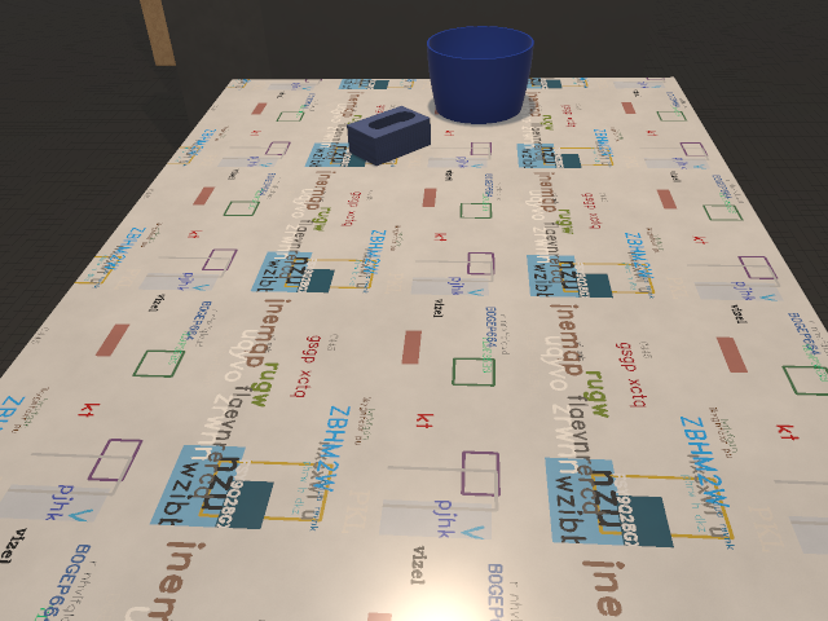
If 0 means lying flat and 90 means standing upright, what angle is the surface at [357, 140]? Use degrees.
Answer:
90
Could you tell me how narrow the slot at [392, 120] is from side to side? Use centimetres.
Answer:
2.8
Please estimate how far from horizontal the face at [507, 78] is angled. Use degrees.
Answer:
85
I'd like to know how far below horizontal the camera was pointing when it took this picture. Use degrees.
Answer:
37
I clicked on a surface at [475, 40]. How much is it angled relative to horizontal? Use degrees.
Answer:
86
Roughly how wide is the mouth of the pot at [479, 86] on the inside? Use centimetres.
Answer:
13.7
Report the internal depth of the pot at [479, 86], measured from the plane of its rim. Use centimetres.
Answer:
8.4
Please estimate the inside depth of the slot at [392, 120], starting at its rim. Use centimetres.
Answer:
1.3
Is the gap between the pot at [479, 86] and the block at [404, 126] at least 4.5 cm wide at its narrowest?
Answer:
yes
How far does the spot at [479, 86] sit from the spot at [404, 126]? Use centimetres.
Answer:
12.4
